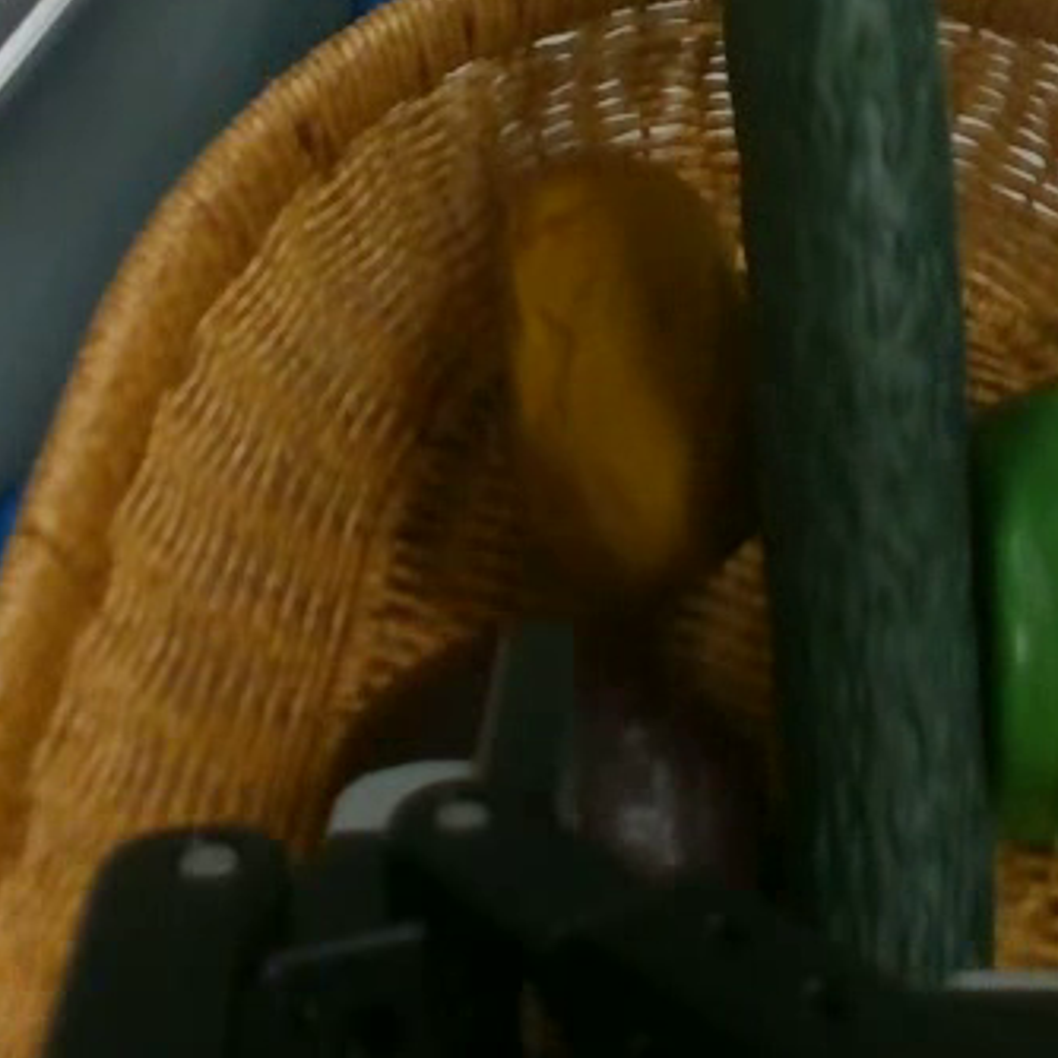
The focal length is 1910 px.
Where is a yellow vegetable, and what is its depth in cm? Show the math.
Position in the image: (616, 381)
Opposite edges: (612, 149), (636, 607)
Span in the image = sqrt((636 - 612)^2 + (607 - 149)^2) = 459 px
True span: about 9.3 cm
Distance = focal length * true span / span in the image = 1910 * 9.3 / 459 = 38.7 cm
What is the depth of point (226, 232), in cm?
36.0
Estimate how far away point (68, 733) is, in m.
0.331
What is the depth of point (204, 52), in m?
0.716
